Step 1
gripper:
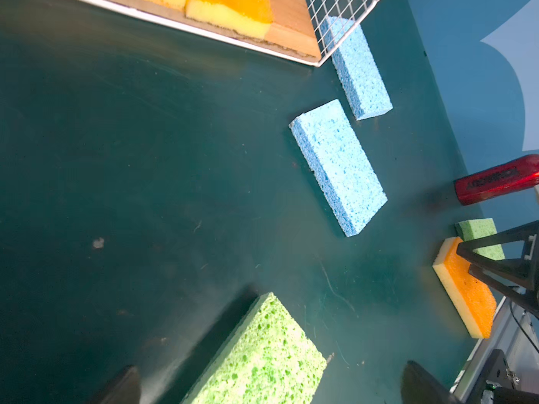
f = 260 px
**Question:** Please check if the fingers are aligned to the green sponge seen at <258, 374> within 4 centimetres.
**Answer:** no

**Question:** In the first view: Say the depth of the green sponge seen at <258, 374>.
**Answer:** 15.6 centimetres

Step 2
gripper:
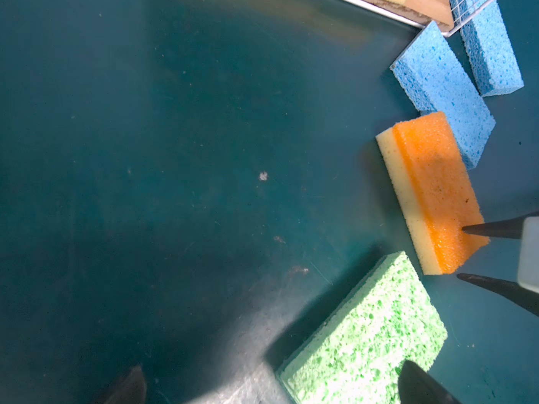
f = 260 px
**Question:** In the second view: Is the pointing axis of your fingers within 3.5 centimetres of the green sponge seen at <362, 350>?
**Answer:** no

